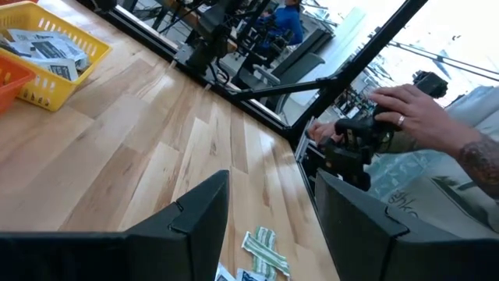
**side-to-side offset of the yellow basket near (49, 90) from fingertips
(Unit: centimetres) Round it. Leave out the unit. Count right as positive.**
-24

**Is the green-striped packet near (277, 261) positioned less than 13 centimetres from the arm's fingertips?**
no

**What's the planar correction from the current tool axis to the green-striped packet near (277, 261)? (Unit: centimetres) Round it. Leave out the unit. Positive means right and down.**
(3, 23)

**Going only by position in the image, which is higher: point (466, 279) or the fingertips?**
the fingertips

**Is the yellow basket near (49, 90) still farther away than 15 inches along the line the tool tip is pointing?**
no

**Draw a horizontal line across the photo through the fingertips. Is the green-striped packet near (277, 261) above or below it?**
below

